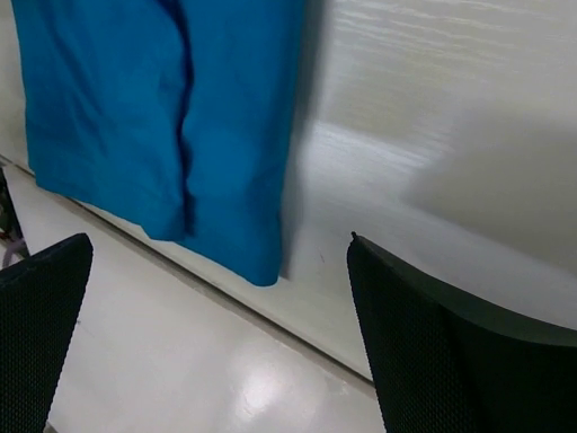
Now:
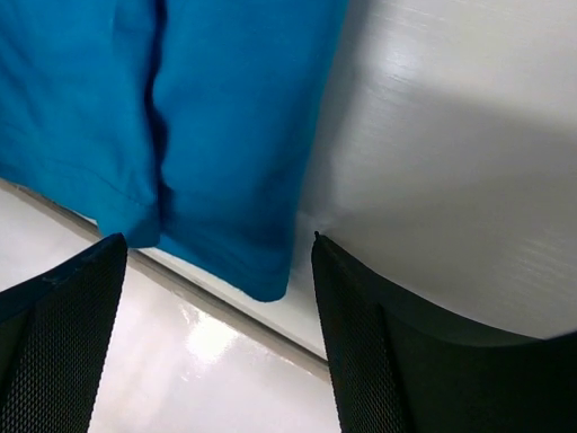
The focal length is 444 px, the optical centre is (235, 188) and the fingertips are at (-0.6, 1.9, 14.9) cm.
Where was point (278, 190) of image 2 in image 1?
[261, 192]
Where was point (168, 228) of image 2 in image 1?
[191, 227]
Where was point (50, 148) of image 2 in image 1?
[112, 173]
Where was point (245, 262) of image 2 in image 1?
[243, 251]
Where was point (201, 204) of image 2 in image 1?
[212, 206]
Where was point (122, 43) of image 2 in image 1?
[163, 95]
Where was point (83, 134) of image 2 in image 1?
[136, 161]
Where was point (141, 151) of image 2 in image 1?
[173, 168]
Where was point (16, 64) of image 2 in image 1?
[92, 114]
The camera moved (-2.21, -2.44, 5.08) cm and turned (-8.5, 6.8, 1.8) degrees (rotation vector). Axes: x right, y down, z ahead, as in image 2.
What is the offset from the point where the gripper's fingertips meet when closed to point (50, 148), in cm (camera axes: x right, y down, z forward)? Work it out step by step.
In image 1: (112, 173)
Lens distortion: small
With the camera's turn undone = (112, 173) rotated by (8.5, -6.8, -1.8) degrees = (49, 109)
Parallax in y = 109 − 148 = -39 px
Pixels from centre = 109 − 188 = -79 px
Depth = (focal length × move down − pixels from centre × move ahead) ÷ parallax = (444 × (-2.44) − (-79) × 5.08) ÷ (-39) = (-1083.36 − (-401.32)) ÷ (-39) = -682.04 ÷ (-39) = 17.5 cm
Right of the camera = (x − centre x) × depth ÷ focal length = (50 − 235) × 17.5 ÷ 444 = -7.3 cm
Down from the camera = (y − centre y) × depth ÷ focal length = (148 − 188) × 17.5 ÷ 444 = -1.6 cm
Offset = (right, down, depth) − fingertips = (-7.3, -1.6, 17.5) − (-0.6, 1.9, 14.9) = (-6.7, -3.5, 2.6) cm
Would closing now pinch that exact spot? no
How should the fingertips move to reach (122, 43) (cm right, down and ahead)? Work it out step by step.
In image 1: (163, 95)
Lens distortion: small
With the camera's turn undone = (163, 95) rotated by (8.5, -6.8, -1.8) degrees = (99, 23)
Parallax in x = 99 − 122 = -23 px
Pixels from centre = 99 − 235 = -136 px
Depth = (focal length × move right − pixels from centre × move ahead) ÷ parallax = (444 × (-2.21) − (-136) × 5.08) ÷ (-23) = (-981.24 − (-690.88)) ÷ (-23) = -290.36 ÷ (-23) = 12.6 cm
Right of the camera = (x − centre x) × depth ÷ focal length = (122 − 235) × 12.6 ÷ 444 = -3.2 cm
Down from the camera = (y − centre y) × depth ÷ focal length = (43 − 188) × 12.6 ÷ 444 = -4.1 cm
Offset = (right, down, depth) − fingertips = (-3.2, -4.1, 12.6) − (-0.6, 1.9, 14.9) = (-2.6, -6.0, -2.3) cm
Would closing now pinch that exact spot? no
